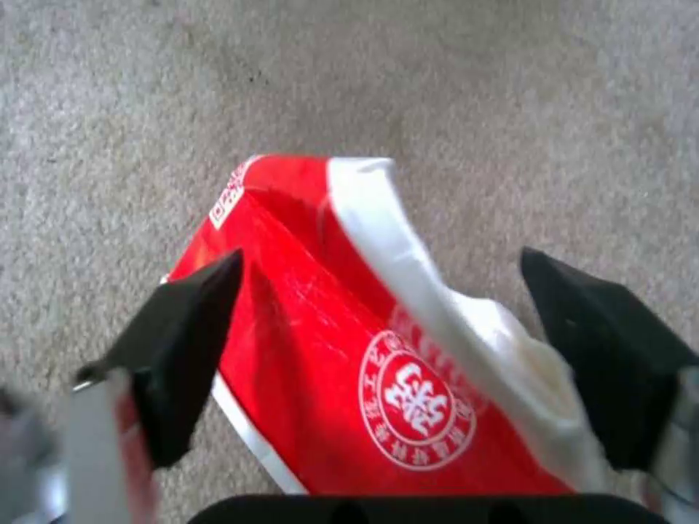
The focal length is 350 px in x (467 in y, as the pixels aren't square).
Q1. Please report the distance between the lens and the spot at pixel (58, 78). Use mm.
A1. 165 mm

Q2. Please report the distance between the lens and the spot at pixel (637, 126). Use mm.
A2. 183 mm

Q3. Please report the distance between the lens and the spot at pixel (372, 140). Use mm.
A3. 168 mm

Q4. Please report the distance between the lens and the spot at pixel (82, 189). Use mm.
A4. 153 mm

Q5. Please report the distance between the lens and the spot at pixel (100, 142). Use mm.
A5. 159 mm

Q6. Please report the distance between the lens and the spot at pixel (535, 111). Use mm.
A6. 180 mm

